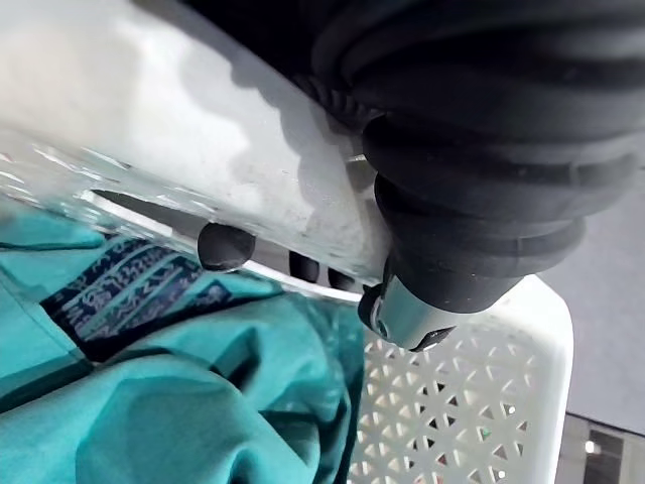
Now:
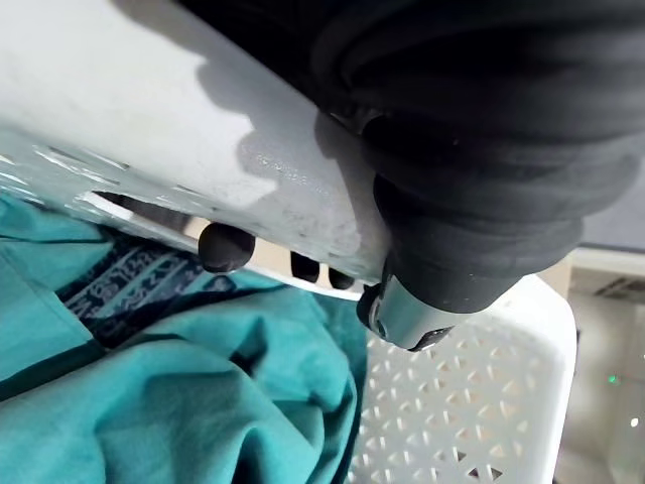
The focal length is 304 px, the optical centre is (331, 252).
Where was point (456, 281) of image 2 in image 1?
on the gripper
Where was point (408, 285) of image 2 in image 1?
on the gripper
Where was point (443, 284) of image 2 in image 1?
on the gripper
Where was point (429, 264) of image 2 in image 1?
on the gripper
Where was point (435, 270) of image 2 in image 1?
on the gripper
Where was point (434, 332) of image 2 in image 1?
on the gripper
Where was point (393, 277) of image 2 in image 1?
on the gripper
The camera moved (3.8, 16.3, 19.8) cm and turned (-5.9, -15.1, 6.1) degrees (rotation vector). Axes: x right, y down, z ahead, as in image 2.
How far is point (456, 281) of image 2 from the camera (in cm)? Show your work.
Match in image 1: it moves with the camera, so can't triangulate
Depth by eye: about 6.8 cm
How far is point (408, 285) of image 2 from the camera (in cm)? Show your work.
Match in image 1: it moves with the camera, so can't triangulate
Depth by eye: about 7.4 cm
